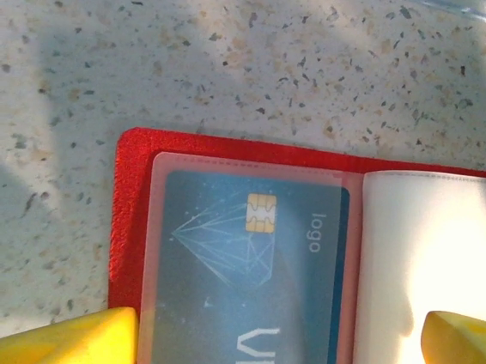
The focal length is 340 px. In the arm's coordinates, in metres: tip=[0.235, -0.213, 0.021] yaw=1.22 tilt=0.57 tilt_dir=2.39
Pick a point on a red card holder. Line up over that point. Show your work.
Red card holder: pixel (129, 215)
Where the gripper would land: (273, 320)
Error right in the image ≈ -0.042 m
Error up in the image ≈ 0.031 m
Image right, in the arm's axes = (cos(yaw), sin(yaw)) = (cos(1.22), sin(1.22)) = (0.344, 0.939)
Image up, in the arm's axes = (-sin(yaw), cos(yaw)) = (-0.939, 0.344)
Move = error right * image right + error up * image up = -0.042 * (0.344, 0.939) + 0.031 * (-0.939, 0.344) = (-0.044, -0.029) m
New position = tip + move = (0.235, -0.213) + (-0.044, -0.029) = (0.191, -0.242) m
Length of the move = sqrt((-0.044)^2 + (-0.029)^2) = 0.053 m
Lined up before the move (within 0.02 m)? 0.053 >= 0.02, so no
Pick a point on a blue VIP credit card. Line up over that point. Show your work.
Blue VIP credit card: pixel (249, 283)
Where the gripper would land: (273, 320)
Error right in the image ≈ -0.007 m
Error up in the image ≈ 0.011 m
Image right, in the arm's axes = (cos(yaw), sin(yaw)) = (cos(1.22), sin(1.22)) = (0.344, 0.939)
Image up, in the arm's axes = (-sin(yaw), cos(yaw)) = (-0.939, 0.344)
Move = error right * image right + error up * image up = -0.007 * (0.344, 0.939) + 0.011 * (-0.939, 0.344) = (-0.013, -0.003) m
New position = tip + move = (0.235, -0.213) + (-0.013, -0.003) = (0.222, -0.216) m
Length of the move = sqrt((-0.013)^2 + (-0.003)^2) = 0.013 m
Lined up before the move (within 0.02 m)? 0.013 < 0.02, so yes
